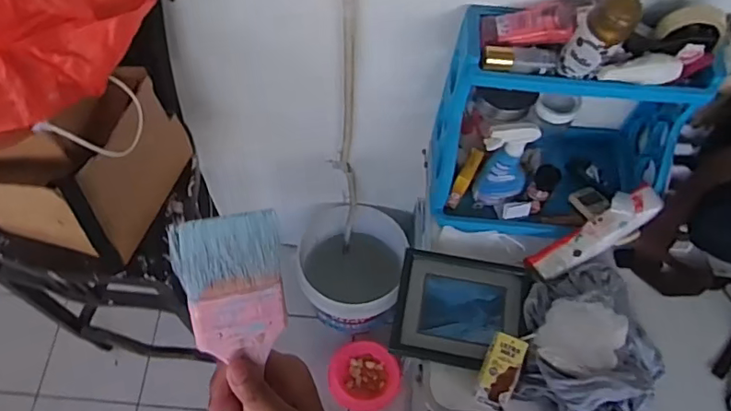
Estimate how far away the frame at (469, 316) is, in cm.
95.5
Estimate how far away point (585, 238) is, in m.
0.938
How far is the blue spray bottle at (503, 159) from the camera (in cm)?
96.6
